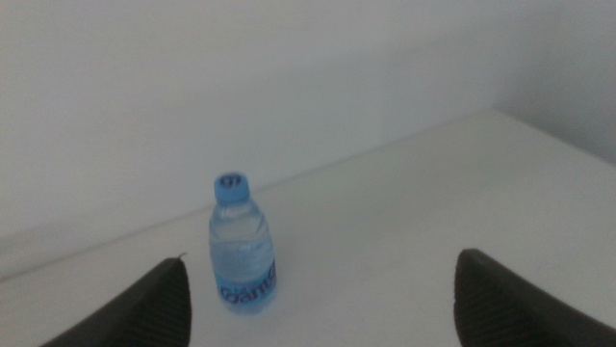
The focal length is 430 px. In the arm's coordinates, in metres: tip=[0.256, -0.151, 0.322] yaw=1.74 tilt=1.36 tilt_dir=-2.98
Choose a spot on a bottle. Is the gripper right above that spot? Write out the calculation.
Bottle: pixel (241, 240)
Going straight down, the gripper lands: below the picture
Offset right in the picture ≈ -0.067 m
Offset up in the picture ≈ 0.223 m
Picture right, in the arm's axes = (cos(yaw), sin(yaw)) = (cos(1.74), sin(1.74)) = (-0.168, 0.986)
Picture up, in the arm's axes = (-sin(yaw), cos(yaw)) = (-0.986, -0.168)
Move = offset right * picture right + offset up * picture up = -0.067 * (-0.168, 0.986) + 0.223 * (-0.986, -0.168) = (-0.209, -0.104) m
Goal = tip + move = (0.256, -0.151) + (-0.209, -0.104) = (0.047, -0.255) m
Length of the move = sqrt((-0.209)^2 + (-0.104)^2) = 0.233 m
Lined up (within 0.02 m)? 0.233 >= 0.02, so no
